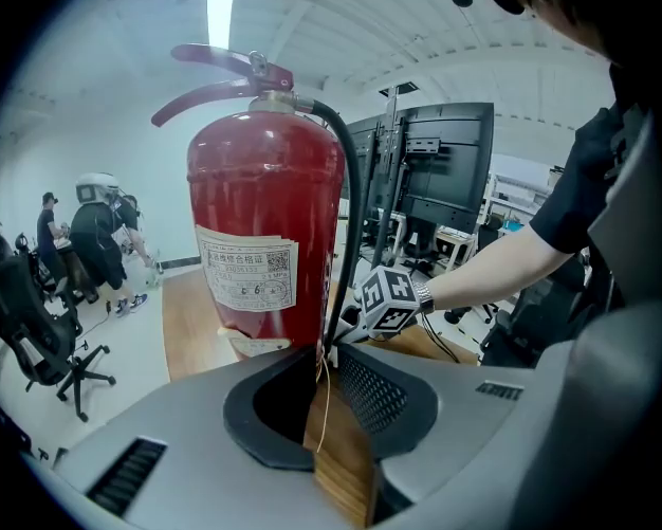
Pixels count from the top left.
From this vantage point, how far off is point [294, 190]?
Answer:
84 mm
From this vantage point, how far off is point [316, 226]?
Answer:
105 mm
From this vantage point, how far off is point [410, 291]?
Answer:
238 mm
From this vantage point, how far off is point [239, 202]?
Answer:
76 mm
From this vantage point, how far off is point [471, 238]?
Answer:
1893 mm
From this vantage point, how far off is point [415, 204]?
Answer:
832 mm
